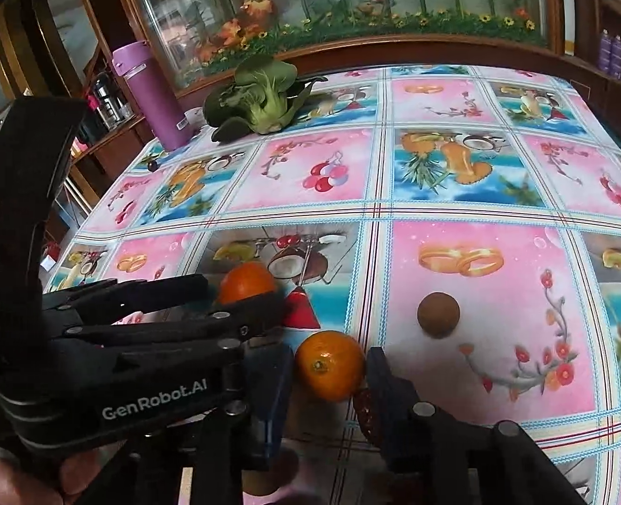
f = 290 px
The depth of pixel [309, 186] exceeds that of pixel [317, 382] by 13.1 centimeters.
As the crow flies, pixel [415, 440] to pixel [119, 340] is 9.9 centimeters.
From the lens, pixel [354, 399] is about 12.0 centimeters away.
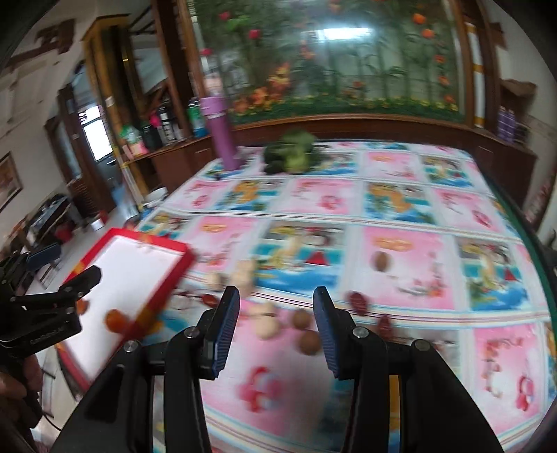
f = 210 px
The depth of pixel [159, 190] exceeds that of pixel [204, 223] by 143.8 centimeters.
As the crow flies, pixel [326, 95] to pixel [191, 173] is 110.5 centimeters.
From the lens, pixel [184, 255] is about 28.3 centimeters away.
